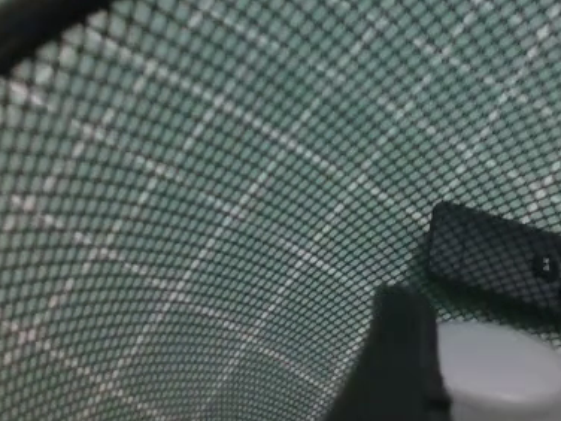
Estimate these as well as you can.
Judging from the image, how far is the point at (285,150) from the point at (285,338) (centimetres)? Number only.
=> 9
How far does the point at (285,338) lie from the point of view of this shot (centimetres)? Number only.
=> 39
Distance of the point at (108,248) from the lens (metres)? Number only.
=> 0.40
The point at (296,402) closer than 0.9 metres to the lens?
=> yes
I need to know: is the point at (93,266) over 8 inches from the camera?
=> yes
